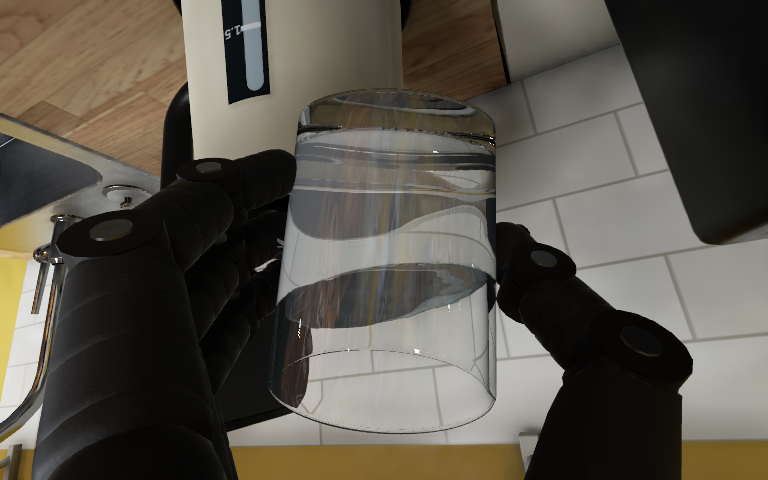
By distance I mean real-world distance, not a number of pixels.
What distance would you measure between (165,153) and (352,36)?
0.186 metres

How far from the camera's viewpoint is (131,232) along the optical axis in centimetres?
7.0

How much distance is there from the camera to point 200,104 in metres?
0.197

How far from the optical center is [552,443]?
6.8cm

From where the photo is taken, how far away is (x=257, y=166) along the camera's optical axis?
0.106m

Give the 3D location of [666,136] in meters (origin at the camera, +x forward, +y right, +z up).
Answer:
(0.103, 0.080, 0.029)

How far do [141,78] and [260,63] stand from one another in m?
0.267

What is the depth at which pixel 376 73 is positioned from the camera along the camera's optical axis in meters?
0.206

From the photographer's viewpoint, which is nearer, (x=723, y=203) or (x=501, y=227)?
(x=723, y=203)

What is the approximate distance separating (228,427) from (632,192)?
0.386 meters

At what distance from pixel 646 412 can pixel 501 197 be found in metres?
0.352

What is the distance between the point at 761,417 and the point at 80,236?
427 mm

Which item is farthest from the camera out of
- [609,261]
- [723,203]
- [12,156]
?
[12,156]

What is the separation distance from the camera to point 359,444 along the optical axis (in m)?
0.404

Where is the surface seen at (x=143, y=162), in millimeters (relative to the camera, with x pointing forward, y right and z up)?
(503, -332, 107)

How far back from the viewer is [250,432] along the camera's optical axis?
467 millimetres

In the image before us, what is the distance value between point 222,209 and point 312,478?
0.434 meters

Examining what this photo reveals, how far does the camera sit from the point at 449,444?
1.201 feet

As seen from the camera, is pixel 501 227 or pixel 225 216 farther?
pixel 501 227

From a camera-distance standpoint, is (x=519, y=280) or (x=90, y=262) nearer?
(x=90, y=262)

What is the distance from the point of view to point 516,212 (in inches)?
15.41

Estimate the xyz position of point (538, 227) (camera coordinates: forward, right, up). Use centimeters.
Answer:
(37.9, 16.0, 1.3)

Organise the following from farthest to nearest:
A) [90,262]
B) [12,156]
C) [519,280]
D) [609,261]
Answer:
[12,156] > [609,261] > [519,280] > [90,262]
